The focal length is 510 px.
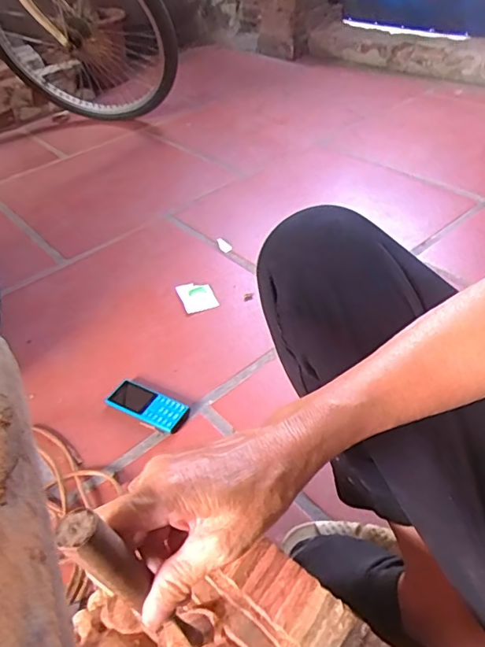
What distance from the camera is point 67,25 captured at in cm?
130.8

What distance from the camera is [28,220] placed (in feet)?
4.004

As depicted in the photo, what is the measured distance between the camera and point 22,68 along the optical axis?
5.016 ft

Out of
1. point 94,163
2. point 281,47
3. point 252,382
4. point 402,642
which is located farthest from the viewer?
point 281,47

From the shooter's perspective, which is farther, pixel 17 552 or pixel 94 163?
pixel 94 163

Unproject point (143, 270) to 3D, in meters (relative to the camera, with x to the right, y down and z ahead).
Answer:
(-0.201, -0.108, 1.030)

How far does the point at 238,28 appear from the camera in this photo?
238.0 centimetres

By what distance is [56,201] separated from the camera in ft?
4.184

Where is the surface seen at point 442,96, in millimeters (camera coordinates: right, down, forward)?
(648, -738, 1647)

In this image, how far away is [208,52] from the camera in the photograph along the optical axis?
225.9cm

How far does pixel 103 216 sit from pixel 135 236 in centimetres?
11.9

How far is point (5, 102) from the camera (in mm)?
1547

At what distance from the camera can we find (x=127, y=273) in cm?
102.4

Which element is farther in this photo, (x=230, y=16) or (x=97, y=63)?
(x=230, y=16)

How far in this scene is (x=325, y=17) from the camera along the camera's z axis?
6.941 ft

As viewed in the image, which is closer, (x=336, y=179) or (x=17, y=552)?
(x=17, y=552)

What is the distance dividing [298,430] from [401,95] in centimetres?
169.6

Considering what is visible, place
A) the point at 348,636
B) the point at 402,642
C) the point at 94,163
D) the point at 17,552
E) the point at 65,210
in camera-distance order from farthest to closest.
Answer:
the point at 94,163, the point at 65,210, the point at 402,642, the point at 348,636, the point at 17,552

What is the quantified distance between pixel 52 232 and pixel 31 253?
0.093 m

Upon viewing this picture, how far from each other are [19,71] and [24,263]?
2.712ft

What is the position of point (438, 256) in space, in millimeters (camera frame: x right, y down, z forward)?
(387, -133, 1002)

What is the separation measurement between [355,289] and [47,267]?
0.852m

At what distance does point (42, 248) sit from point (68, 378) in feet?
1.412
